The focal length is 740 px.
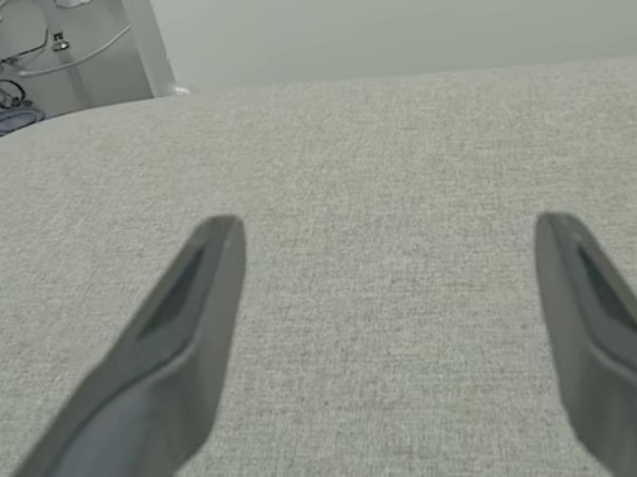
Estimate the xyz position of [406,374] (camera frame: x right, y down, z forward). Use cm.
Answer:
(2.9, 4.4, 23.9)

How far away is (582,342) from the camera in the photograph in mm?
84

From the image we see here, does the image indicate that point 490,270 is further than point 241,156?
No

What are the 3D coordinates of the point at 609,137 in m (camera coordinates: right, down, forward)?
(0.132, -0.046, 0.324)

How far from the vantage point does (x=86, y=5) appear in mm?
1786

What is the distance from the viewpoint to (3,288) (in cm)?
32.7

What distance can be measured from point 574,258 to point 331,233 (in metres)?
0.212

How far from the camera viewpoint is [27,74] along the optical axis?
1.519 m

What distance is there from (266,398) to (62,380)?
81 millimetres

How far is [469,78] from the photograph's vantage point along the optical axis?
41.0 cm

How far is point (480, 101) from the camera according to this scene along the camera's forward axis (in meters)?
0.379

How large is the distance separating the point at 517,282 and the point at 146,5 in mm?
553

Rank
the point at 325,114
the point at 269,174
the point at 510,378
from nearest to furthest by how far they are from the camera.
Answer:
the point at 510,378
the point at 269,174
the point at 325,114

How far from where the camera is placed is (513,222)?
0.286m

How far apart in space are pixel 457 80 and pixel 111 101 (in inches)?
41.41

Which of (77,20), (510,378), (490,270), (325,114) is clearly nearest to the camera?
(510,378)

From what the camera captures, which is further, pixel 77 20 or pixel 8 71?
pixel 77 20

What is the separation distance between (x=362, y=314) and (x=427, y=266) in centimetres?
3.2

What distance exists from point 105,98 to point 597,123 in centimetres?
116.9

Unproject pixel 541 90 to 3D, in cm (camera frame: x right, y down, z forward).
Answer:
(11.9, -7.9, 38.0)

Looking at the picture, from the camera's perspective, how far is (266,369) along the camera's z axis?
0.833ft

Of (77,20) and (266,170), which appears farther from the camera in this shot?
(77,20)

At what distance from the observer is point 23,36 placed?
1.694 metres
